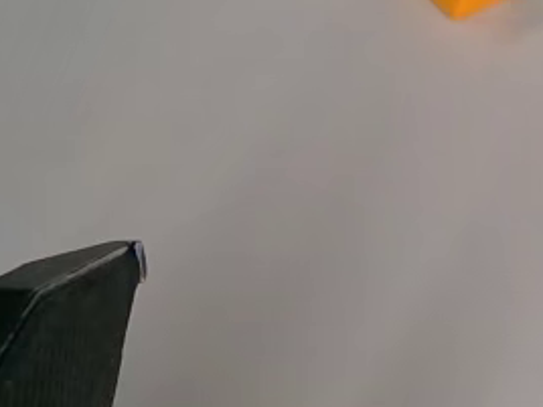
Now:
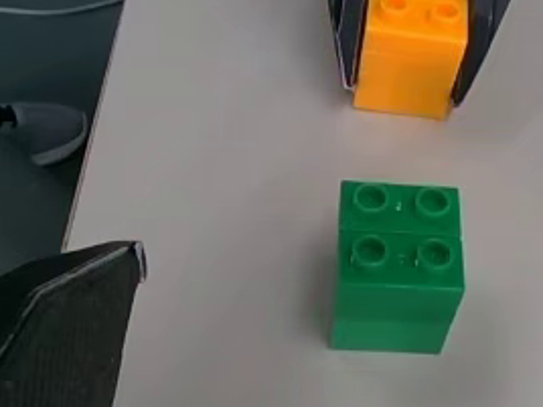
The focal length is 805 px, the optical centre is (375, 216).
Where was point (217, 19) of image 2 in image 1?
[59, 6]
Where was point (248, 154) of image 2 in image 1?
[78, 134]
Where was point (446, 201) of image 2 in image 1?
moved
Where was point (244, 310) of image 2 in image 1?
hidden
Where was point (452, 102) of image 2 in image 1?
moved
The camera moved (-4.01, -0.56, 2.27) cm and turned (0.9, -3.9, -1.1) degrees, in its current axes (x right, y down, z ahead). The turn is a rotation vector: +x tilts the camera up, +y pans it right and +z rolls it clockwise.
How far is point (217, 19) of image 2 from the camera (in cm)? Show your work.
Same point in image 1: (59, 6)
Lens distortion: small
With the camera's turn undone = (59, 6) rotated by (-0.9, 3.9, 1.1) degrees = (126, 19)
Disparity in x = 126 - 217 = -91 px
Pixels from centre = 126 - 375 = -249 px
Depth = (focal length × move right - pixels from centre × move ahead) / disparity = (805 × (-4.01) - (-249) × 2.27) / (-91) = (-3228.05 - (-565.23)) / (-91) = -2662.82 / (-91) = 29.3 cm
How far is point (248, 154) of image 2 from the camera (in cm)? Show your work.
Same point in image 1: (78, 134)
Lens distortion: small
With the camera's turn undone = (78, 134) rotated by (-0.9, 3.9, 1.1) degrees = (141, 143)
Disparity in x = 141 - 248 = -107 px
Pixels from centre = 141 - 375 = -234 px
Depth = (focal length × move right - pixels from centre × move ahead) / disparity = (805 × (-4.01) - (-234) × 2.27) / (-107) = (-3228.05 - (-531.18)) / (-107) = -2696.87 / (-107) = 25.2 cm
